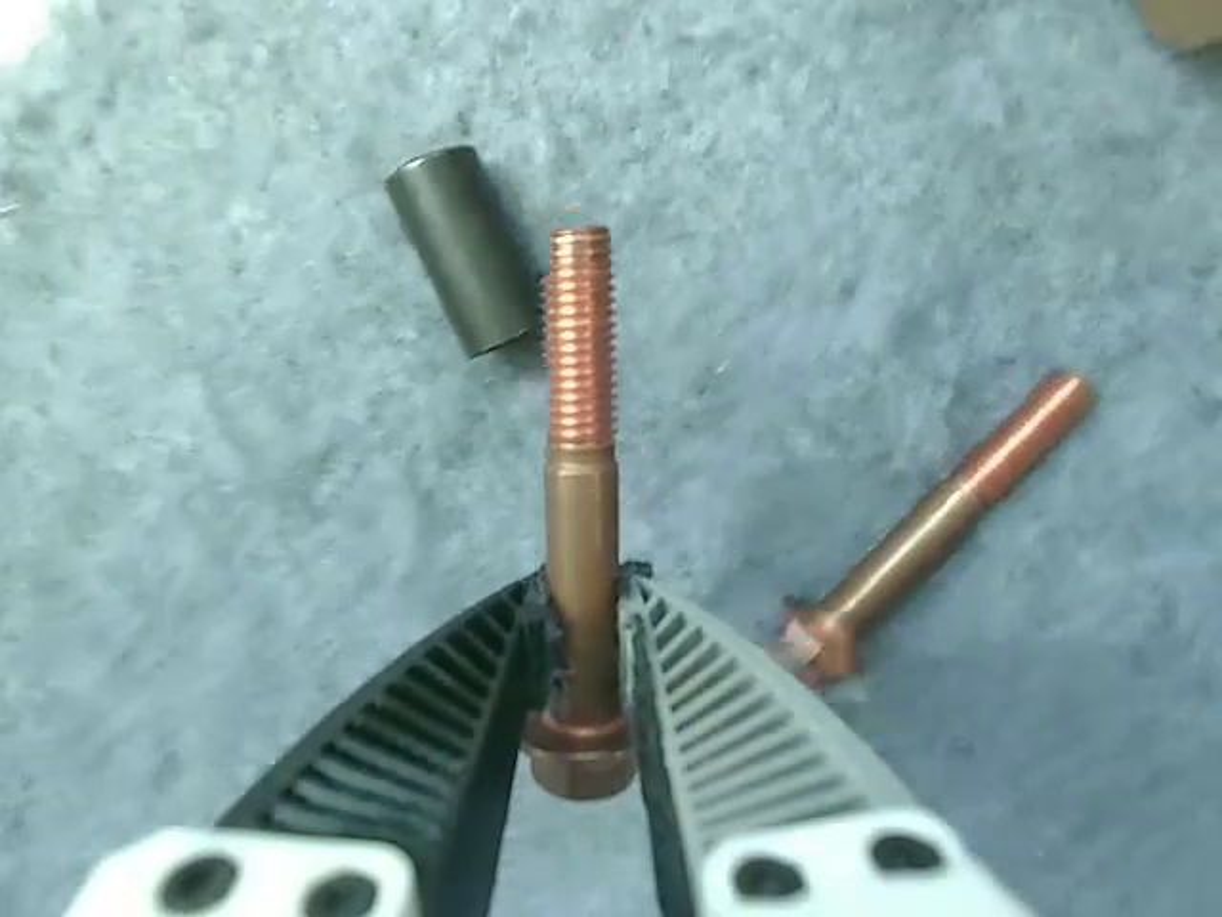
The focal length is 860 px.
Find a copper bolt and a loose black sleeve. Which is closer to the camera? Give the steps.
Copper bolt: pixel (581, 476), depth ~ 10.9 cm
Loose black sleeve: pixel (461, 247), depth ~ 14.7 cm
Compare the depths: 10.9 < 14.7
Closer: copper bolt
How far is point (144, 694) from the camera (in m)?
0.191
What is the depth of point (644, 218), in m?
0.156
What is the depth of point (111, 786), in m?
0.198
